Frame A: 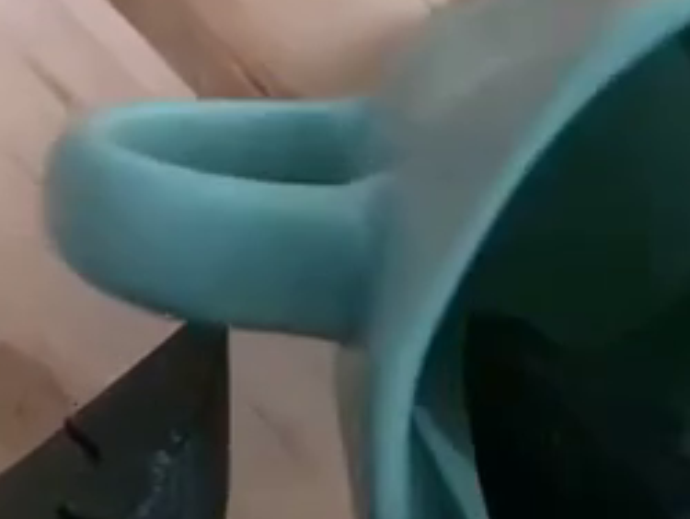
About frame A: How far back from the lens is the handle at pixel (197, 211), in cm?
8.4 cm.
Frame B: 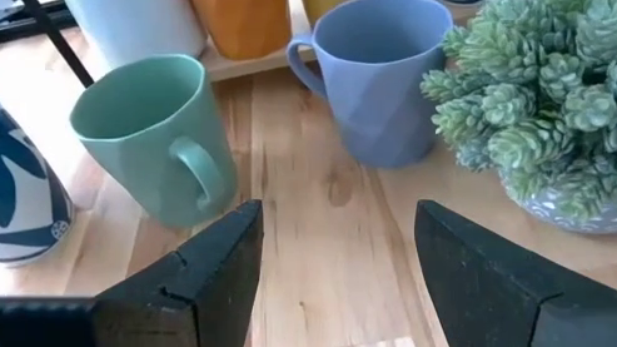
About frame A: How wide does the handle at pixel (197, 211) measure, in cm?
Looks like 3.2 cm.
